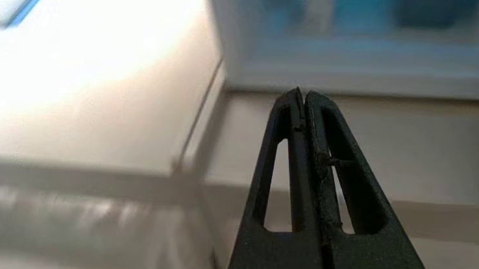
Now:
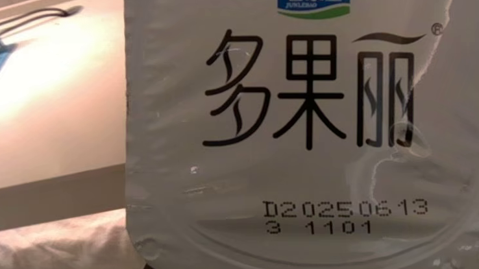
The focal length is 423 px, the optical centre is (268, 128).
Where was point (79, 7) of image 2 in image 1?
out of view
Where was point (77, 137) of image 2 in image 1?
[98, 117]
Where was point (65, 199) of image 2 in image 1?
[73, 182]
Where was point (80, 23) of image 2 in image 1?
out of view
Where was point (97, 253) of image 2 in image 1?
[95, 221]
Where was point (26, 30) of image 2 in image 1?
out of view
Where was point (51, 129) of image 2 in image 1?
[73, 99]
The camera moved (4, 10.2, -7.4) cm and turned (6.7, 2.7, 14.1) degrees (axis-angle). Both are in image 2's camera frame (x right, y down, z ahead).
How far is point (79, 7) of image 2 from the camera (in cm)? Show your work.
In image 1: out of view, so can't triangulate
Estimated depth ≈ 107.1 cm
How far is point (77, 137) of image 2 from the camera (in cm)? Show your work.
In image 1: (98, 117)
Lens distortion: small
Corrected for the turn = (98, 117) rotated by (-6.7, -2.7, -14.1) degrees = (81, 212)
Disparity in y = 212 − 137 = 75 px
Pixels from centre = 212 − 128 = 84 px
Depth = (focal length × move down − pixels from centre × move ahead) / disparity = (423 × 10.2 − 84 × (-7.4)) / 75 = (4314.6 − (-621.6)) / 75 = 4936.2 / 75 = 65.8 cm
